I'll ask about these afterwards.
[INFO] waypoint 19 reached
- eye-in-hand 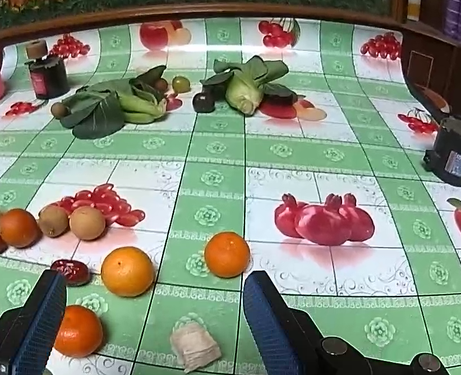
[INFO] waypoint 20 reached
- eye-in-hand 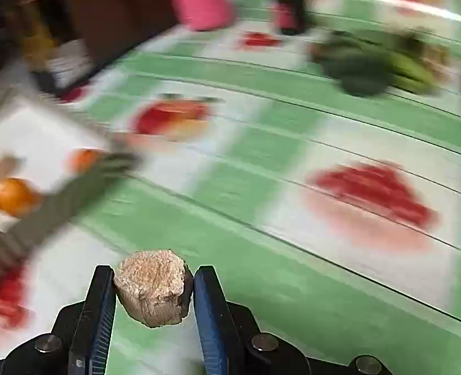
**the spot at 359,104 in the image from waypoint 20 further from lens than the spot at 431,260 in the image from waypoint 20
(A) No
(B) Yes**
B

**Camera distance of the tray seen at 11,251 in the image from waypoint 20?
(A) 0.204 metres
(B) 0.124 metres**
A

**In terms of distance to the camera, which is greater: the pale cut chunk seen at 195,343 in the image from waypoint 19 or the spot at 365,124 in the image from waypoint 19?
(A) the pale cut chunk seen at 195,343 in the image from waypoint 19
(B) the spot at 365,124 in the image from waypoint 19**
B

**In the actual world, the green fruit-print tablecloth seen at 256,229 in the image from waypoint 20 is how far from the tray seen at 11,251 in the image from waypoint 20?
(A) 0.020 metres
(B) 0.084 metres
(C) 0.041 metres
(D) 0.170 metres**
D

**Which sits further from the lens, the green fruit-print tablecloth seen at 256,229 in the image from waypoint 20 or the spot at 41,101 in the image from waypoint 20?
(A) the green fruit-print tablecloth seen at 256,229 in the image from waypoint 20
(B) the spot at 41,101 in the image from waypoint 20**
B

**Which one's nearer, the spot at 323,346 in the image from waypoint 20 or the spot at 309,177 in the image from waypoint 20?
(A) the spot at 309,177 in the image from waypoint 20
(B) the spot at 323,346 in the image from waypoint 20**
B

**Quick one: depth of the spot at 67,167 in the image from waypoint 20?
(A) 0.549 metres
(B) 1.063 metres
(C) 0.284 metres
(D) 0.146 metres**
C

